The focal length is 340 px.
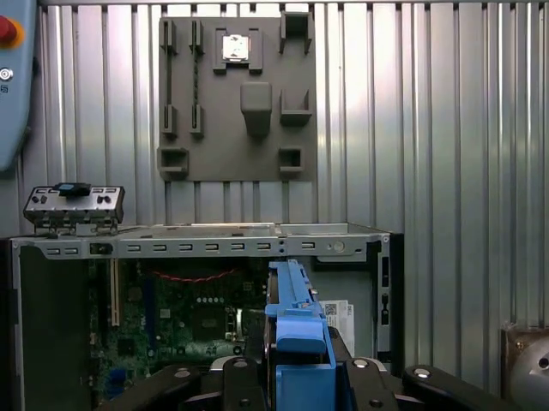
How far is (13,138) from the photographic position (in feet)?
1.38

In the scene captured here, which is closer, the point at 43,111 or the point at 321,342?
the point at 321,342

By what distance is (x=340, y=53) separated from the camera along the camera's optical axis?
462 millimetres

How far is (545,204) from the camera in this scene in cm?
47.3

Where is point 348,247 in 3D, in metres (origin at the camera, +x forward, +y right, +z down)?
(0.290, 0.063, 0.032)

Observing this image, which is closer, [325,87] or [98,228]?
[98,228]

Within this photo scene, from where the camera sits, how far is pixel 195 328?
0.44 m

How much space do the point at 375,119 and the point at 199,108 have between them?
23.6 centimetres

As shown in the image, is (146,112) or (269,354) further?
(146,112)

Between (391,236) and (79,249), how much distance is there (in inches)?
10.52

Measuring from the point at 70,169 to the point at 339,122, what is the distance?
37.1 centimetres

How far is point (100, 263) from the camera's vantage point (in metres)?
0.44

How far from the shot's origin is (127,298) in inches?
17.25

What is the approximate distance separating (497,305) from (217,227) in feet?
1.33

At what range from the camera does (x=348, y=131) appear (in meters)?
0.46

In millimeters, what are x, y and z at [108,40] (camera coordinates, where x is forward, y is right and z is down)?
(455, -225, -230)

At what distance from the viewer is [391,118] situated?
46.5cm

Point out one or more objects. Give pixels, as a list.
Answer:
- grey fixture plate (235, 94)
